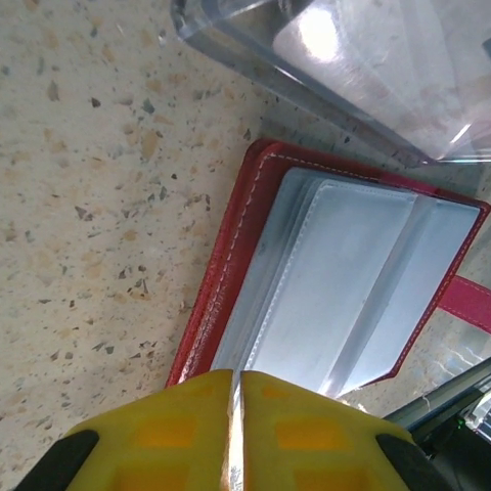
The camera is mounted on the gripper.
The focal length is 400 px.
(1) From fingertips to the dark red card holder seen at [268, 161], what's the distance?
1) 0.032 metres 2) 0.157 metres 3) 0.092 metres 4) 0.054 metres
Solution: 4
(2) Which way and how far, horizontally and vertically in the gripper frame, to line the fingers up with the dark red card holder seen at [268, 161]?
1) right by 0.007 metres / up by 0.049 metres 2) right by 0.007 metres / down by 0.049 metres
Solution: 1
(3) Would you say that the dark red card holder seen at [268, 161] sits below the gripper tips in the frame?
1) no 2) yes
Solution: 1
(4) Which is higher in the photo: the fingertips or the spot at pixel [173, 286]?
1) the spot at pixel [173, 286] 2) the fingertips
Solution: 1
